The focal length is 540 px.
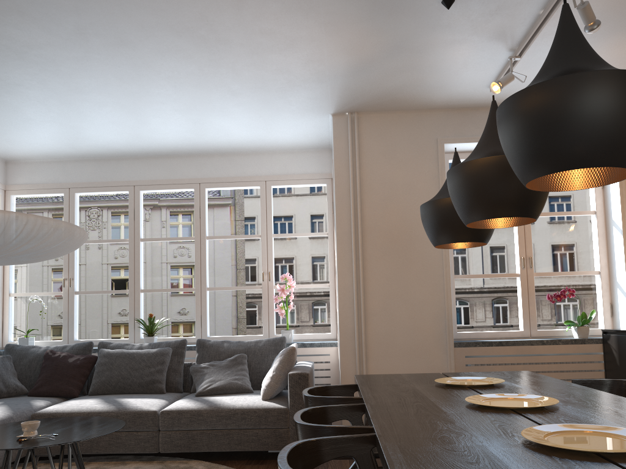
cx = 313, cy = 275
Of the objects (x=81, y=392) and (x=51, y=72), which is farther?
(x=81, y=392)

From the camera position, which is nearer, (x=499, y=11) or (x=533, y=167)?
(x=533, y=167)

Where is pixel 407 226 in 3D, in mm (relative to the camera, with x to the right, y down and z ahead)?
(796, -407, 4558)

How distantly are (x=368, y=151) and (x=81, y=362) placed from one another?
310 centimetres

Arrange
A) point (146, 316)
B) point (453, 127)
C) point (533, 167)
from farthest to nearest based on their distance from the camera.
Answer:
1. point (146, 316)
2. point (453, 127)
3. point (533, 167)

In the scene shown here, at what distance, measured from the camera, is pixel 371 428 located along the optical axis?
1.84 m

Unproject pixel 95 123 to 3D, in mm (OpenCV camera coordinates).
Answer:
(-1901, -1323, 4716)

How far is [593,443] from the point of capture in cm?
149

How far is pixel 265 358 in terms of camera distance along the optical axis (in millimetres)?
4769

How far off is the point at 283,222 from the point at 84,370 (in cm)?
5661

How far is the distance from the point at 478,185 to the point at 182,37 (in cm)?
221

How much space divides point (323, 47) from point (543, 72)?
227 centimetres

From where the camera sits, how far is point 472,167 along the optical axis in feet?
6.85

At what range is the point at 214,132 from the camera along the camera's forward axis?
16.5 feet

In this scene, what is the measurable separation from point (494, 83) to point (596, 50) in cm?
75

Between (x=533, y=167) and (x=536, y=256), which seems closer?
(x=533, y=167)

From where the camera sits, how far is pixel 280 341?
4.88m

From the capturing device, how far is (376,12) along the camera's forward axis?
10.2ft

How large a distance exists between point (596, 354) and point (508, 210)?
10.3 feet

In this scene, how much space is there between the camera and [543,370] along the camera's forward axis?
442 centimetres

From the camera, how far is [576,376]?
4.40m

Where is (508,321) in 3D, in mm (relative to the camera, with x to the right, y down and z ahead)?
(17750, 4222, 49128)

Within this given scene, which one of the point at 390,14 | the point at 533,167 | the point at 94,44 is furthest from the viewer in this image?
the point at 94,44
